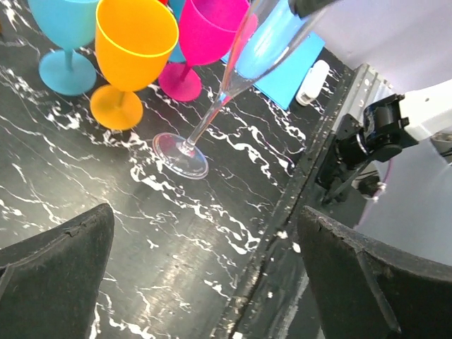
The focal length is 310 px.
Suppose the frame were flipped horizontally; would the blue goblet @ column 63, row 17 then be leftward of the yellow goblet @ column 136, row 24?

No

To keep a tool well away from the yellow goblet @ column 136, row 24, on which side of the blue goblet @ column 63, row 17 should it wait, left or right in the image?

Left

